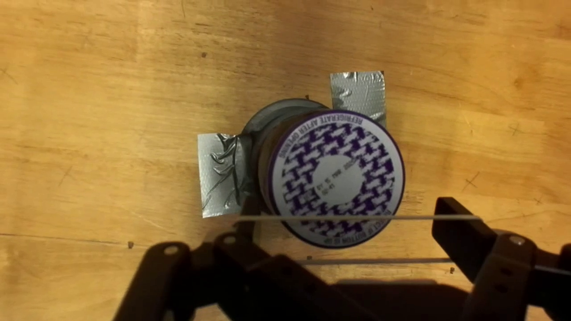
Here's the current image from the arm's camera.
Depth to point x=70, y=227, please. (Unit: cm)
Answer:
Roughly 27 cm
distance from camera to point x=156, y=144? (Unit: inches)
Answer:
Roughly 11 in
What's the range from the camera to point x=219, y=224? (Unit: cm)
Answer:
Roughly 28 cm
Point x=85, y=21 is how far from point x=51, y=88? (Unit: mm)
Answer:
Roughly 59 mm
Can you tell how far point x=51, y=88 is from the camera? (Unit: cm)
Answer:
Roughly 26 cm
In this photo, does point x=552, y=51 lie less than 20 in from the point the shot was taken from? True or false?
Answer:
True
